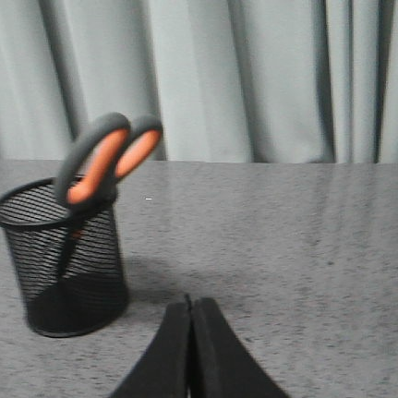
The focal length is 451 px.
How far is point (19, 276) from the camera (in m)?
0.329
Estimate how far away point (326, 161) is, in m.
0.660
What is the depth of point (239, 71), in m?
0.624
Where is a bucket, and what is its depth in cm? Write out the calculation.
Pixel: (67, 263)
Edge pixels: (13, 262), (119, 250)
Size in the image = √((119 − 13)² + (262 − 250)²) = 107 px
Actual size ≈ 7.4 cm
Depth = focal length × actual size / size in the image = 451 × 7.4 / 107 = 31.2 cm
